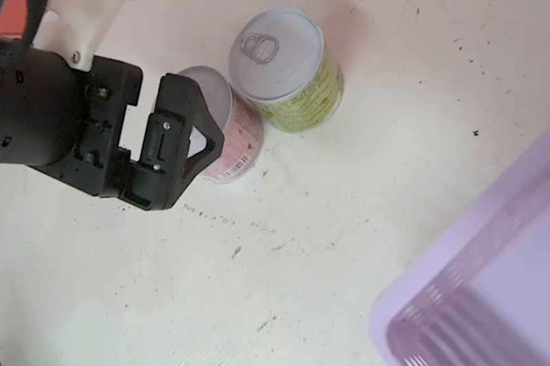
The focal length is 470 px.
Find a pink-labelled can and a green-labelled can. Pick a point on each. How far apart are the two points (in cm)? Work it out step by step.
Pink-labelled can: at (233, 113), depth ≈ 35.6 cm
Green-labelled can: at (284, 66), depth ≈ 34.4 cm
Gap in the image plane ≈ 4.9 cm
Depth gap = 35.6 - 34.4 = 1.2 cm
Total distance = sqrt(gap in the image plane^2 + depth gap^2) = sqrt(4.9^2 + 1.2^2) = 5.0 cm
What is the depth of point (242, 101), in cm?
37.3
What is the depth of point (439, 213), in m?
0.320
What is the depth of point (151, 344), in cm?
38.1
